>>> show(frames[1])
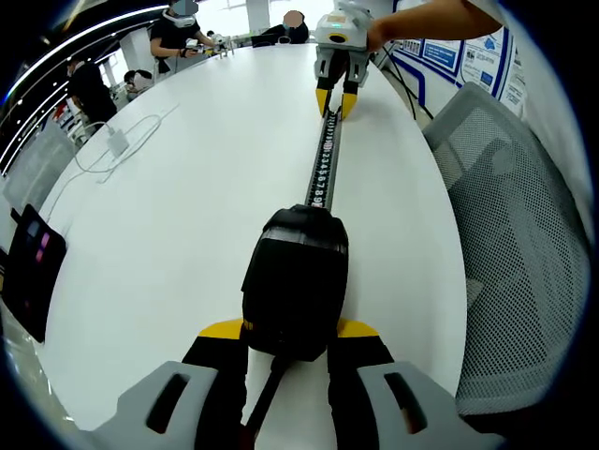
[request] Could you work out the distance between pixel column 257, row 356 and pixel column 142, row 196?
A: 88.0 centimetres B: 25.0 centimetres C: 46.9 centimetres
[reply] B
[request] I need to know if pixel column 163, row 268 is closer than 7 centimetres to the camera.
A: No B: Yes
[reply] A
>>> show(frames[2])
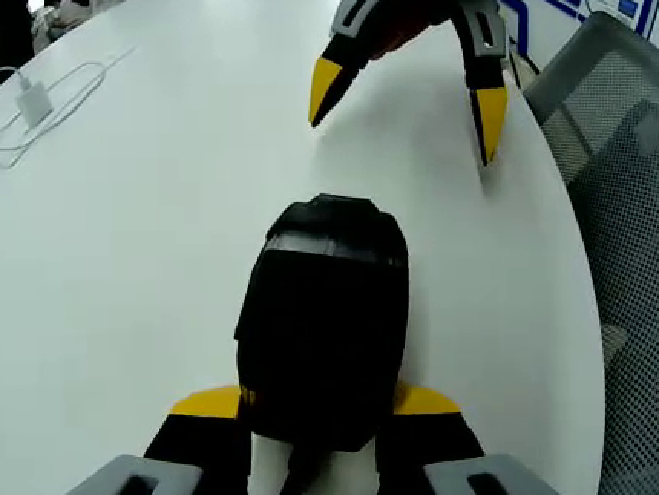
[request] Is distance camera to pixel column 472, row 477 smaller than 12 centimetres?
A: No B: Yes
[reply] B
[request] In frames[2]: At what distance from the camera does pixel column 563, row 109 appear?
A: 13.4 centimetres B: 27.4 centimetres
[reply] B
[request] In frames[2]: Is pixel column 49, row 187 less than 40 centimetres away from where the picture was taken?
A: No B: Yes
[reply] B
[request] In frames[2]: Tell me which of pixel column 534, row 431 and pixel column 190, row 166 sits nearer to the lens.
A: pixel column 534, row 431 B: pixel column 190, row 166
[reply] A
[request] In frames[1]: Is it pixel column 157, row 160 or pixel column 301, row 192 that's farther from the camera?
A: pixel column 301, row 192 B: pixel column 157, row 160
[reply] B
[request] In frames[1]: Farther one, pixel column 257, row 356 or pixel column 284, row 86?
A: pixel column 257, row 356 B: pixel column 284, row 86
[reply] B
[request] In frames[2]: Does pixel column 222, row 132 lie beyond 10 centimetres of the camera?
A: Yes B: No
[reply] A
